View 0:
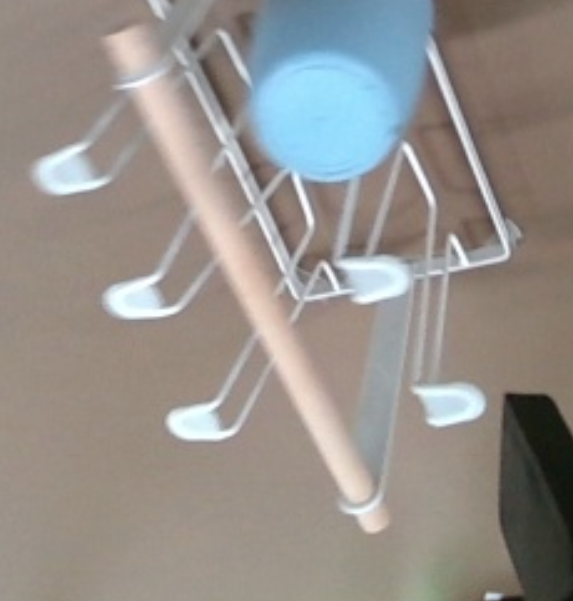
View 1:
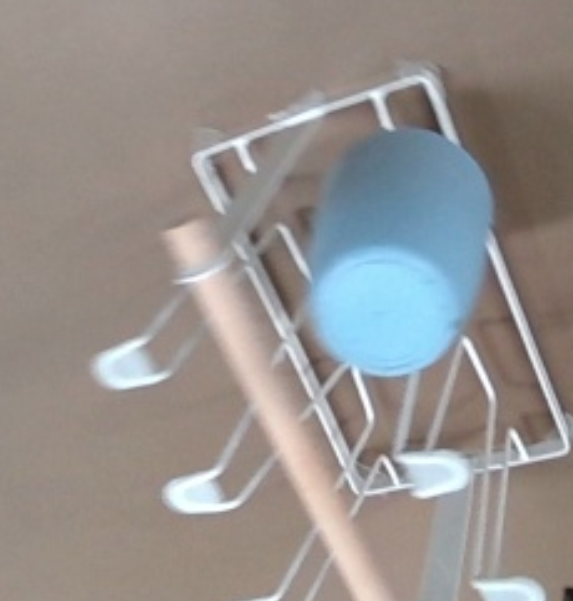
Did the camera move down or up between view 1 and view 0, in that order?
Down.
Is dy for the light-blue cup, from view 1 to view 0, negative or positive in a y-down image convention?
Negative.
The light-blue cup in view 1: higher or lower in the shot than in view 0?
Lower.
